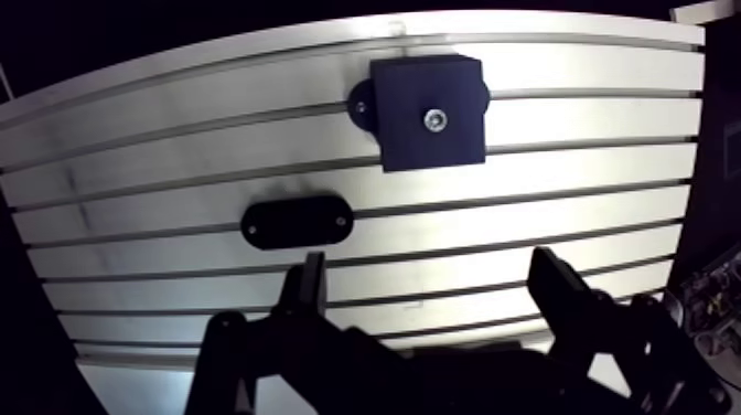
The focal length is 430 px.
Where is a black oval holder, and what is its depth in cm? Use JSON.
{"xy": [294, 221], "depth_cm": 37.4}
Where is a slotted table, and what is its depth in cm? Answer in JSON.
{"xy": [572, 188], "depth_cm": 37.4}
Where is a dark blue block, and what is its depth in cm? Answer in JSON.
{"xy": [428, 109], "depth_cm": 27.6}
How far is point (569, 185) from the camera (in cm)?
37.3
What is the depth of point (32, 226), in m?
0.39
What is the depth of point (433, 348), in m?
0.46
